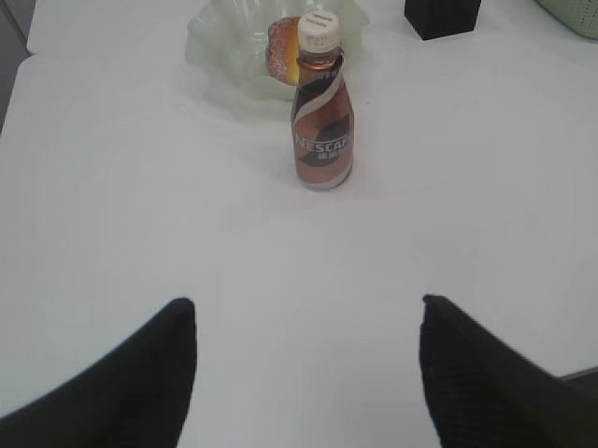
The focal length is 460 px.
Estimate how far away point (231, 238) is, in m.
0.425
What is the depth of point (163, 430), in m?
0.096
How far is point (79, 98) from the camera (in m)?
0.576
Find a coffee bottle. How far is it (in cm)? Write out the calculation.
Location: (322, 120)
Edges: (294, 100), (349, 100)
Span in pixels = 349 - 294 = 55 px
Actual span ≈ 4.7 cm
Depth = focal length × actual span / span in pixels = 460 × 4.7 / 55 = 39.3 cm
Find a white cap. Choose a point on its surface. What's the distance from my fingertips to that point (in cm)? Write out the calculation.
Where the fingertips would meet: pixel (308, 330), depth ≈ 12.0 cm
White cap: pixel (319, 25), depth ≈ 34.3 cm
Ahead = object depth - fingertip depth = 34.3 - 12.0 = 22.3 cm
Right of the fingertips ≈ 1.2 cm
Down from the fingertips ≈ -16.8 cm
Total distance = √(ahead² + right² + down²) = √(22.3² + 1.2² + (-16.8)²) = 27.9 cm
